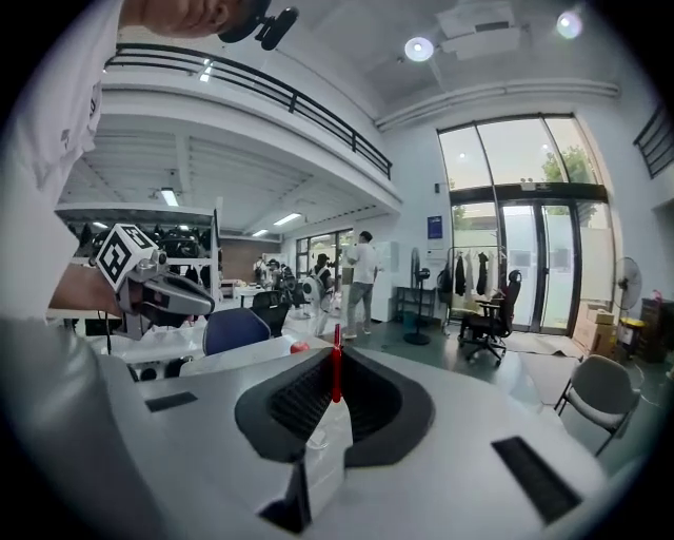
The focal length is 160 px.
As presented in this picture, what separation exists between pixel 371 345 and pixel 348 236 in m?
3.096

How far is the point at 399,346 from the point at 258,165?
3228mm

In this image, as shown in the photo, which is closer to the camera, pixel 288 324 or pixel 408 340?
pixel 408 340

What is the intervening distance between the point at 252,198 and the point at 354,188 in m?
2.165

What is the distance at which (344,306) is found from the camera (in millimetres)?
3681

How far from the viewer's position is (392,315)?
3027mm

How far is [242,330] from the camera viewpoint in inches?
36.28

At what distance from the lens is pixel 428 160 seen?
268.9 cm

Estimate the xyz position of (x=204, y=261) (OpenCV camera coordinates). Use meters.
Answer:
(-1.091, -0.068, 1.086)

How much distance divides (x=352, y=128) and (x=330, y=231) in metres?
2.772

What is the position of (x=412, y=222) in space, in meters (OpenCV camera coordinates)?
(1.510, -0.964, 3.015)

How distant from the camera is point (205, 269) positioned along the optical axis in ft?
5.175

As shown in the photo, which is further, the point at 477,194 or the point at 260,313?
the point at 477,194

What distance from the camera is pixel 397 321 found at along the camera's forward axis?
9.883ft

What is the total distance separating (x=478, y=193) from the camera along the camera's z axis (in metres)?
2.232

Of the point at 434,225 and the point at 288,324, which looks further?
the point at 288,324

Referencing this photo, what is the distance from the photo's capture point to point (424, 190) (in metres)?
2.798

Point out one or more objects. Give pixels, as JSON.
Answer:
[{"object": "stick", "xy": [338, 363]}]
